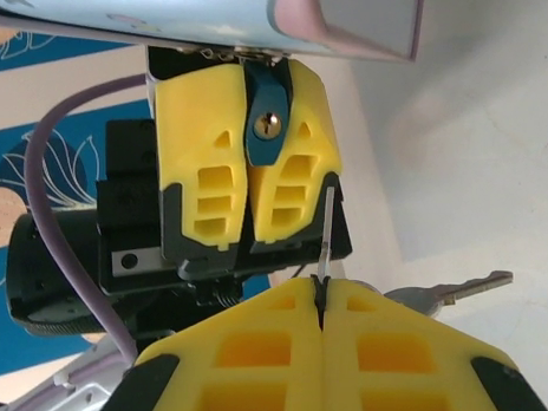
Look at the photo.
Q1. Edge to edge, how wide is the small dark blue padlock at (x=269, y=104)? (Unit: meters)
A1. 0.011 m

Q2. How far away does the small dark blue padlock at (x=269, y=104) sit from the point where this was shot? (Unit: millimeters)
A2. 127 mm

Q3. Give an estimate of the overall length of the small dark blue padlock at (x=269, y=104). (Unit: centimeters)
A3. 2.9 cm

